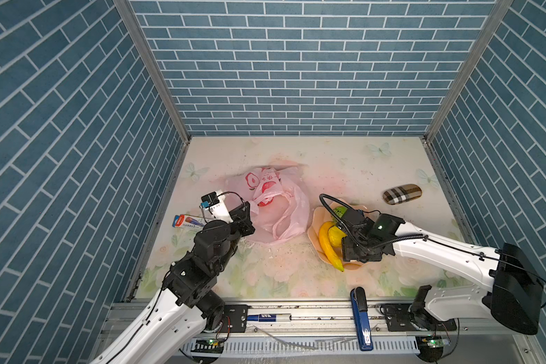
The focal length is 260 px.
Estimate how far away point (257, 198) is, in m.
0.86
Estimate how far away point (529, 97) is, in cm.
73.2
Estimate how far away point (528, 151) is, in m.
0.73
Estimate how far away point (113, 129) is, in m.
0.78
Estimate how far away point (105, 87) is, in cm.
74.5
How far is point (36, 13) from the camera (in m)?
0.55
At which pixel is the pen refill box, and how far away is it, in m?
(178, 220), 0.942 m
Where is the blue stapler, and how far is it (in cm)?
(358, 294), 76.4 cm
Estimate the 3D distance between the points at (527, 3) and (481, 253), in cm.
76.7
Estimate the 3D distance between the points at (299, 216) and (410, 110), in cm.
72.1
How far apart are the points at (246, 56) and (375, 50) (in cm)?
47.9
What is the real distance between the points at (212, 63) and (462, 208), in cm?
114.8
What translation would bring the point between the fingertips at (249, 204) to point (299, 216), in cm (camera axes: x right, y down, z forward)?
14.7, 6.0, 10.6
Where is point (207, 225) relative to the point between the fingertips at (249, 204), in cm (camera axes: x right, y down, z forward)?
-5.0, 1.2, -19.7
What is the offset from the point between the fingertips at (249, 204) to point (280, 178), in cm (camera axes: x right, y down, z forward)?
7.9, -6.2, 19.1
